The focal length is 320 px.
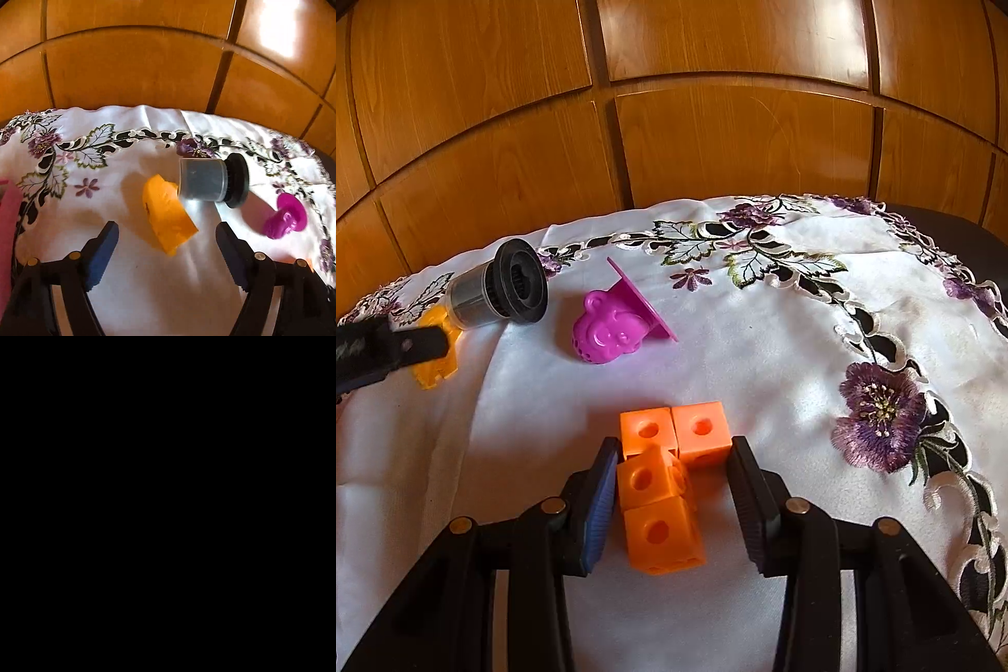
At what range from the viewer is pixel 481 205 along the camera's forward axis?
1.187 ft

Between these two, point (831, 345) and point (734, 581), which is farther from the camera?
point (831, 345)

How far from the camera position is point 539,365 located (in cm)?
17.0

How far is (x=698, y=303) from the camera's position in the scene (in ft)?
0.650

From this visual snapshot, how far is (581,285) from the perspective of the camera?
231 mm

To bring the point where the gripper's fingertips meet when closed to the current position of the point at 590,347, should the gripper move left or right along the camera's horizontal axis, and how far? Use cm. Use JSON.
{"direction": "left", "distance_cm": 4.2}

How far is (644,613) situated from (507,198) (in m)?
0.460

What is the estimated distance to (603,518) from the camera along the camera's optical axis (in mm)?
79

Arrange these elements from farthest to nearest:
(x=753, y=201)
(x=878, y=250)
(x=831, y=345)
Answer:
1. (x=753, y=201)
2. (x=878, y=250)
3. (x=831, y=345)

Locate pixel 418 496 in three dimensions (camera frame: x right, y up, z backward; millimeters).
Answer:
(-126, -76, -104)

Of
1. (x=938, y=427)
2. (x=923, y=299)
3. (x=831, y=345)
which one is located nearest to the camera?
(x=938, y=427)

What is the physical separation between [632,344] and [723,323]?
5.6 cm

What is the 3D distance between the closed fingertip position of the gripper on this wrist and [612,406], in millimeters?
38

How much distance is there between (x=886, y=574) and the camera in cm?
4.2

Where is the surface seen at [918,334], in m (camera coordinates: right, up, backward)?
(0.154, 0.004, -0.155)

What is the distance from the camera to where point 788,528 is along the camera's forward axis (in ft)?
0.216

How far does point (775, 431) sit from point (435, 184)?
0.503 meters

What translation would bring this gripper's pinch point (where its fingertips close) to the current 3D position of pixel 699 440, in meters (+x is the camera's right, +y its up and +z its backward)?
(0.008, 0.010, 0.019)

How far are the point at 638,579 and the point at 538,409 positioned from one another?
95 millimetres

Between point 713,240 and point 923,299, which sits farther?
point 713,240

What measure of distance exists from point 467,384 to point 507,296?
5.8cm

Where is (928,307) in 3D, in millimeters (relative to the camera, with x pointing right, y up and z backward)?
(184, 25, -174)

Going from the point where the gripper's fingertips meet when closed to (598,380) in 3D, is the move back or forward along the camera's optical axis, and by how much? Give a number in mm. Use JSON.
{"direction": "forward", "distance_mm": 32}

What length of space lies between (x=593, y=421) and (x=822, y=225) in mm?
268

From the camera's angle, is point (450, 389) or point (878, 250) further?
point (878, 250)

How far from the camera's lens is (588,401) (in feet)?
0.483

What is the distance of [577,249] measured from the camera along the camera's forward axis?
0.282m
